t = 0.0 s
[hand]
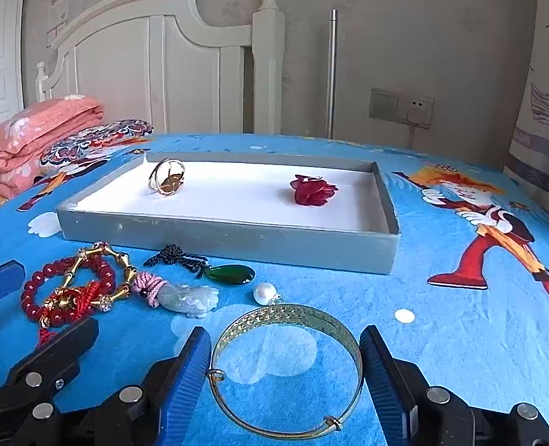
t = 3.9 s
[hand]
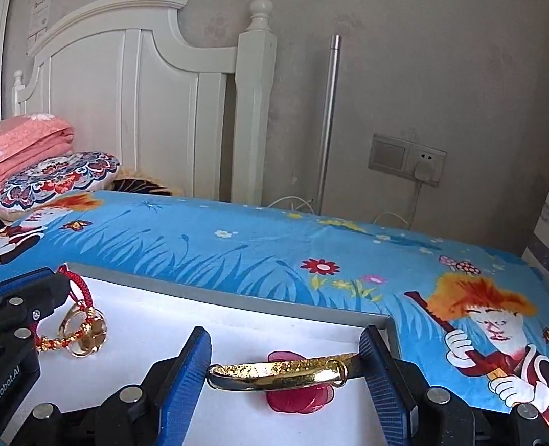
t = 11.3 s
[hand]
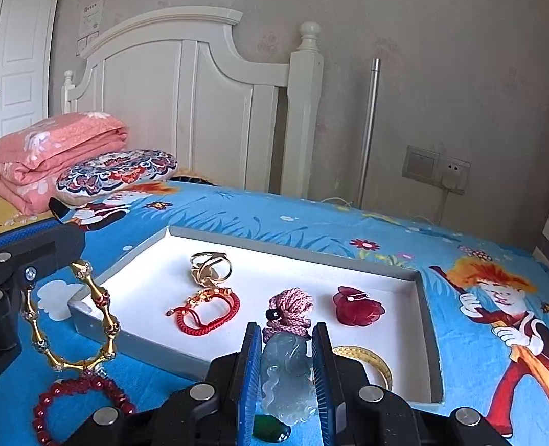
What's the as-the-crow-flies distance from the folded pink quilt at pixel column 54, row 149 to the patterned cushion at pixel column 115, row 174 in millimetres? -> 449
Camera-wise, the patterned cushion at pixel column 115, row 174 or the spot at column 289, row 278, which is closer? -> spot at column 289, row 278
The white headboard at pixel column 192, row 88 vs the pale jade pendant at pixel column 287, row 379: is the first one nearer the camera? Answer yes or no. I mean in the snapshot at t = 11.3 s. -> No
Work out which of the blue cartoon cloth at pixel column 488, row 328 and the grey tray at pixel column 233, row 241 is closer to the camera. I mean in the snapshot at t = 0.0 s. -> blue cartoon cloth
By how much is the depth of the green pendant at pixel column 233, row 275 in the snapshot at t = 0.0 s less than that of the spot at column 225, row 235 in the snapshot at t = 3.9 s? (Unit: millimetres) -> 180
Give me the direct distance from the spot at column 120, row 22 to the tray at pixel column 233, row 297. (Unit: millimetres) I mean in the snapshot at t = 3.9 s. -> 1022
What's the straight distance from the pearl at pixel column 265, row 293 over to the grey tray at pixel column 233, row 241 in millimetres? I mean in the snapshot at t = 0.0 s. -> 51
